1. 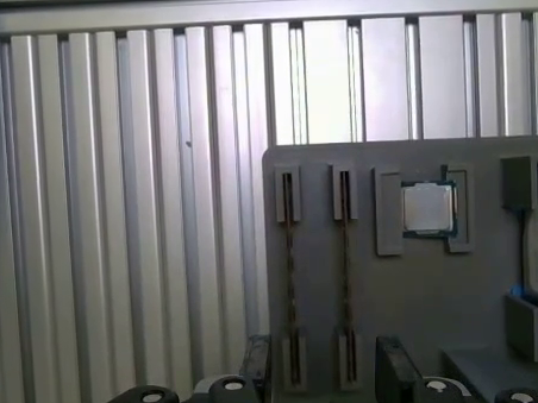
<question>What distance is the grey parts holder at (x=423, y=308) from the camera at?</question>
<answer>31.1 centimeters.</answer>
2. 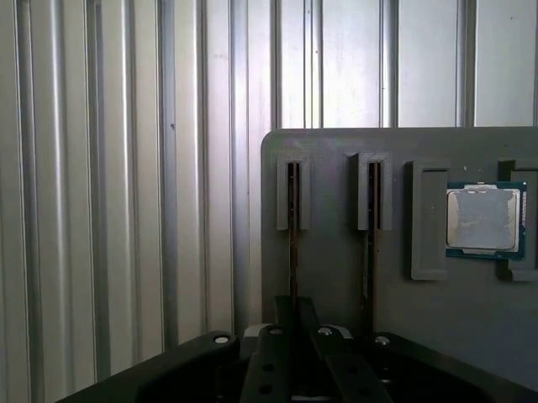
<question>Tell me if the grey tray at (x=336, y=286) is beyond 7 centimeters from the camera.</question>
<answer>Yes.</answer>
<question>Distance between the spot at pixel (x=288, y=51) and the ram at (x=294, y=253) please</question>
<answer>10.5 centimeters.</answer>
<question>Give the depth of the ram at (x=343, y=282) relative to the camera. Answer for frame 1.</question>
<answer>31.3 centimeters.</answer>
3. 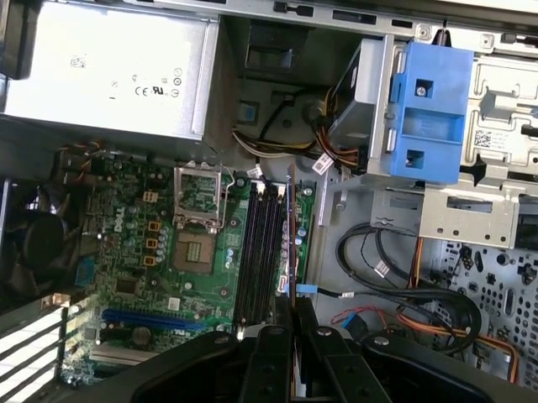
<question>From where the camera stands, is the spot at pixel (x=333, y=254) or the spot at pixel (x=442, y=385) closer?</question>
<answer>The spot at pixel (x=442, y=385).</answer>
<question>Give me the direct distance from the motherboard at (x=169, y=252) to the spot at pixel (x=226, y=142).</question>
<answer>13.5 centimeters.</answer>
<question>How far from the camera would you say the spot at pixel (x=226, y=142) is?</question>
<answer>30.4 centimeters.</answer>
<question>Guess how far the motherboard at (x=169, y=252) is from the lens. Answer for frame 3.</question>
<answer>35.2 centimeters.</answer>
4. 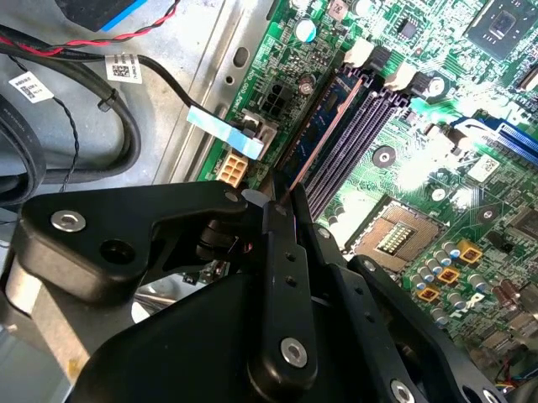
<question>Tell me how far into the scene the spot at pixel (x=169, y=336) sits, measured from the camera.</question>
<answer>6.1 centimeters.</answer>
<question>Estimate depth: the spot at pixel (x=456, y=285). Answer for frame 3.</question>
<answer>33.2 centimeters.</answer>
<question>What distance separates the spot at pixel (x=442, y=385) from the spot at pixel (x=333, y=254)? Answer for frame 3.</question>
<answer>27.9 centimeters.</answer>
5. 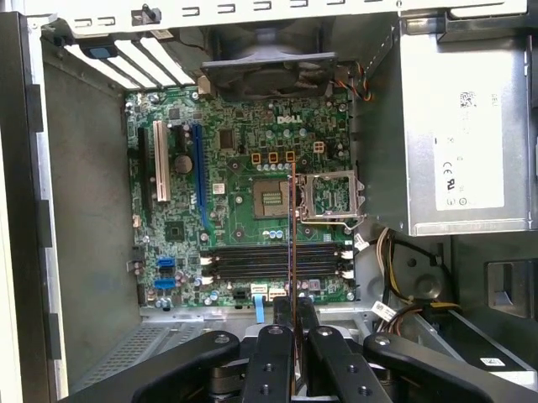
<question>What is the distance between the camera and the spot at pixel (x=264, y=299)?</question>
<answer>35.5 centimeters.</answer>
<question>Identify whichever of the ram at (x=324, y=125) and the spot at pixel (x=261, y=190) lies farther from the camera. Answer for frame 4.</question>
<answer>The spot at pixel (x=261, y=190).</answer>
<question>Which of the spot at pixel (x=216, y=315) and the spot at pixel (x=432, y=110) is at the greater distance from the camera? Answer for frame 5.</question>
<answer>The spot at pixel (x=216, y=315).</answer>
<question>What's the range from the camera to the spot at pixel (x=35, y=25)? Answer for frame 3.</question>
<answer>20.9 centimeters.</answer>
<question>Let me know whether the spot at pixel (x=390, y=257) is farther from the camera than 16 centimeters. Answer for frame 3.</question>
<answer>Yes.</answer>
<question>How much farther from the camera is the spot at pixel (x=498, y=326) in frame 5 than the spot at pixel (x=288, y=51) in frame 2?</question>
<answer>8.9 centimeters.</answer>
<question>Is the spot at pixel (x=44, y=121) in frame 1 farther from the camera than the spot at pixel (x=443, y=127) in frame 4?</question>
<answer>Yes.</answer>
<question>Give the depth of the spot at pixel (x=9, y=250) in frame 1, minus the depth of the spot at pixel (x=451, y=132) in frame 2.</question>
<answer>16.6 centimeters.</answer>
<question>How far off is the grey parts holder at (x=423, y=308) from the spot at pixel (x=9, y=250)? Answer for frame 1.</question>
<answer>28.6 centimeters.</answer>
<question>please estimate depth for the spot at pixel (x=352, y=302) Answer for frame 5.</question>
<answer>36.9 centimeters.</answer>
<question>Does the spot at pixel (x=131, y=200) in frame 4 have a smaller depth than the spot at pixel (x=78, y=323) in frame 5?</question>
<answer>Yes.</answer>
